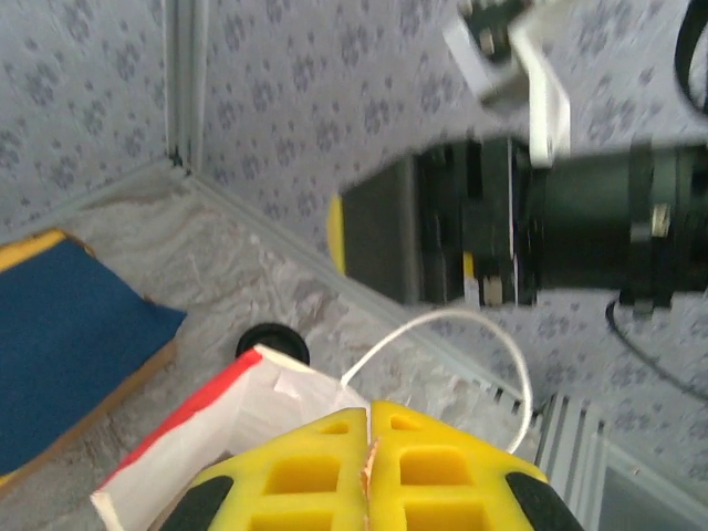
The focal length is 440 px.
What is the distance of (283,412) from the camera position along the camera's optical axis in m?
0.319

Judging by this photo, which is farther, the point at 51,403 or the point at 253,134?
the point at 253,134

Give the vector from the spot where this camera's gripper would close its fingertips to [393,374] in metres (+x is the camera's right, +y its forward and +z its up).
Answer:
(0.044, 0.493, -0.111)

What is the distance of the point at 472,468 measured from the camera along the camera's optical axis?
0.065m

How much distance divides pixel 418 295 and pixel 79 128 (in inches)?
23.52

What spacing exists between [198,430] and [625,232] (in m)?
0.262

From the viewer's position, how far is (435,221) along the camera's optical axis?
166mm

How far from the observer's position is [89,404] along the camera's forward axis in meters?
0.389

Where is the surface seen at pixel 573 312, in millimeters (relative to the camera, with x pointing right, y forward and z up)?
(280, 564, -61)

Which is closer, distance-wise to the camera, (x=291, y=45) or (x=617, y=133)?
(x=617, y=133)

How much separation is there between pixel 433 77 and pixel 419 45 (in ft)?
0.121

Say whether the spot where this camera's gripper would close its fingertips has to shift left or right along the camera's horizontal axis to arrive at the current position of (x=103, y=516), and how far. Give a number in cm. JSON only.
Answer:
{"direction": "left", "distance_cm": 11.5}

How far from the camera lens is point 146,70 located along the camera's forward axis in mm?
610

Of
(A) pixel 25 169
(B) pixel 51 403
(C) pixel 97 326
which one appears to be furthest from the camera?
(A) pixel 25 169

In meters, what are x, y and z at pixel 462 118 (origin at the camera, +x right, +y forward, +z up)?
(0.119, 0.500, 0.170)

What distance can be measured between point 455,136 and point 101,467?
1.693ft

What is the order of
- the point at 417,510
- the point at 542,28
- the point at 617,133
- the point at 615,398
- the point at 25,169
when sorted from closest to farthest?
the point at 417,510 → the point at 542,28 → the point at 617,133 → the point at 25,169 → the point at 615,398

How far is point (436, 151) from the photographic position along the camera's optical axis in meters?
0.160

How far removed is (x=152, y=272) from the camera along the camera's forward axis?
22.51 inches

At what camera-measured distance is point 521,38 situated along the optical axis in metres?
0.162

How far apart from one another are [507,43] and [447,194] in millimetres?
64

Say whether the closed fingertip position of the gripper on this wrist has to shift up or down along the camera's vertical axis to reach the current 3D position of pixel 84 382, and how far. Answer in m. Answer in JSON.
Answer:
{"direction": "down", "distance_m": 0.075}

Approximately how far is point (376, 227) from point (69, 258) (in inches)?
18.40

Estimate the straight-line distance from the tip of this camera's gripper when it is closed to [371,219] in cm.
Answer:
9.7

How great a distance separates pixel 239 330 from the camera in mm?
558

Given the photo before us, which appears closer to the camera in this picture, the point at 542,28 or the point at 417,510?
the point at 417,510

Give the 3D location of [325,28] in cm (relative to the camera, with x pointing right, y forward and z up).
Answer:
(-4.1, 52.1, 28.7)
